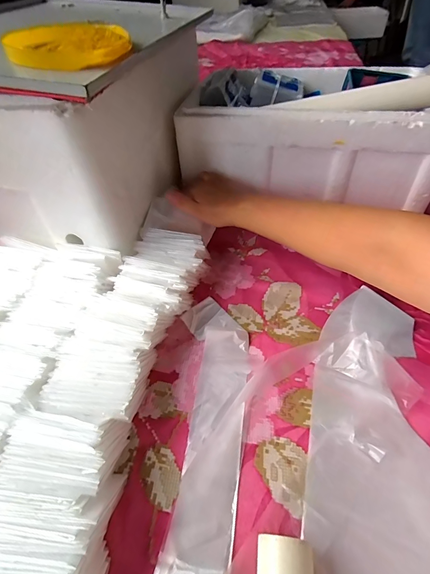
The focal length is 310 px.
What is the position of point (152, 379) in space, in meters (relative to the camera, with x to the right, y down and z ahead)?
(-0.071, 0.103, 0.354)

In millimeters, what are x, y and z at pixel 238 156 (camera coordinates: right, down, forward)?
(36, -203, 482)

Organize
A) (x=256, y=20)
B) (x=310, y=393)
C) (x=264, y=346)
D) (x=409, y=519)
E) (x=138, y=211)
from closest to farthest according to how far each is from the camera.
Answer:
(x=409, y=519)
(x=310, y=393)
(x=264, y=346)
(x=138, y=211)
(x=256, y=20)

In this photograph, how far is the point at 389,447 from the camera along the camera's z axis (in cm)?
29.3

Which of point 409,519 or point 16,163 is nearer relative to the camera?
point 409,519

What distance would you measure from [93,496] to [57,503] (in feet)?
0.083

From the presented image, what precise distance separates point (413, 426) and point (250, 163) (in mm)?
398

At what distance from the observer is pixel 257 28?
138.7cm

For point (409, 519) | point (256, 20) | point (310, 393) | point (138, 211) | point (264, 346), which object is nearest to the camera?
point (409, 519)

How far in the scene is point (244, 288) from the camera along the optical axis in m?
0.432

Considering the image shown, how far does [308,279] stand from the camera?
1.436 feet

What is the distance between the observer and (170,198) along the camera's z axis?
0.448m

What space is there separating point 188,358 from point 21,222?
0.906ft

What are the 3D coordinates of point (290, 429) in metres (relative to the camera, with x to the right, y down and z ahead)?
(0.074, 0.140, 0.312)

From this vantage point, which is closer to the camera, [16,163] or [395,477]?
[395,477]

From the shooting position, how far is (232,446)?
0.996 ft

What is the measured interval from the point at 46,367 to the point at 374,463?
1.052ft

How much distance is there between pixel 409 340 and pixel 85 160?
0.409 m

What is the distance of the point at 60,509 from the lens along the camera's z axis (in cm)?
23.5

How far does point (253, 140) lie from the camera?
0.459 meters

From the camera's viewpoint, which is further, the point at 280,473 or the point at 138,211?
the point at 138,211

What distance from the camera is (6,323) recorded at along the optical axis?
13.78 inches

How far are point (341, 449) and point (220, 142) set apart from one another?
1.389ft
